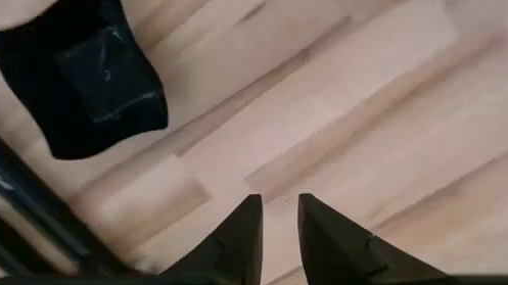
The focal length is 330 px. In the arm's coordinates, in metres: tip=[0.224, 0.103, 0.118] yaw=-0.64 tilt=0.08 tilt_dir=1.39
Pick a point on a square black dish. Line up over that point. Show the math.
Square black dish: pixel (76, 69)
Where the gripper would land: (274, 132)
Gap right in the image ~ -0.126 m
Gap up in the image ~ 0.043 m
Image right, in the arm's axes = (cos(yaw), sin(yaw)) = (cos(-0.64), sin(-0.64)) = (0.802, -0.597)
Image up, in the arm's axes = (-sin(yaw), cos(yaw)) = (0.597, 0.802)
Move = gap right * image right + gap up * image up = -0.126 * (0.802, -0.597) + 0.043 * (0.597, 0.802) = (-0.075, 0.110) m
Target = tip + move = (0.224, 0.103) + (-0.075, 0.110) = (0.149, 0.213) m
Distance to move = sqrt((-0.075)**2 + 0.110**2) = 0.133 m
Lined up to begin with (within 0.02 m)? 0.133 >= 0.02, so no
